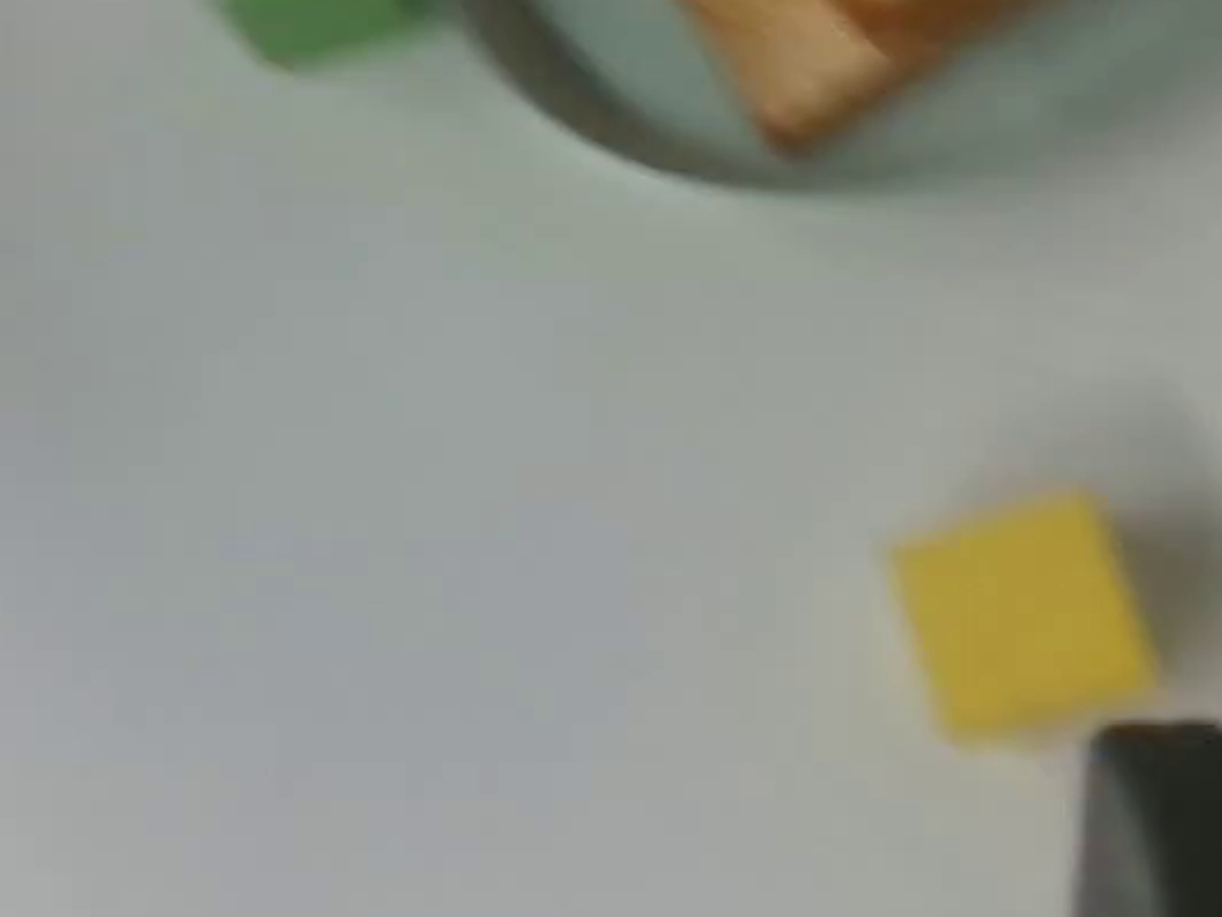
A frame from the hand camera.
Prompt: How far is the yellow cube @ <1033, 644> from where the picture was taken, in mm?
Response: 337 mm

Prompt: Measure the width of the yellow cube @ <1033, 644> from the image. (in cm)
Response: 3 cm

